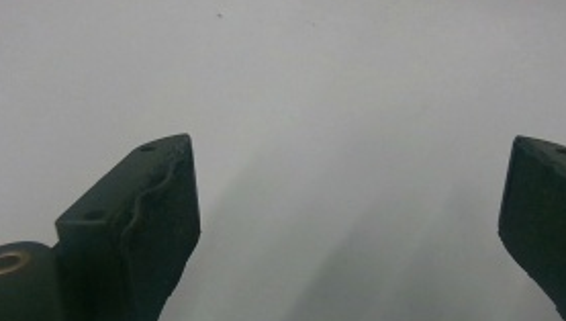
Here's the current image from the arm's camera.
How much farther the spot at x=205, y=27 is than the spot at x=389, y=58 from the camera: 34mm.
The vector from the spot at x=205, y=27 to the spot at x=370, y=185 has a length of 110mm.
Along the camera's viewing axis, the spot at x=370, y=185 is 140mm out.
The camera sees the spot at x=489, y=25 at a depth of 165mm.
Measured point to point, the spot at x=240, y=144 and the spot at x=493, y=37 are 102mm apart.
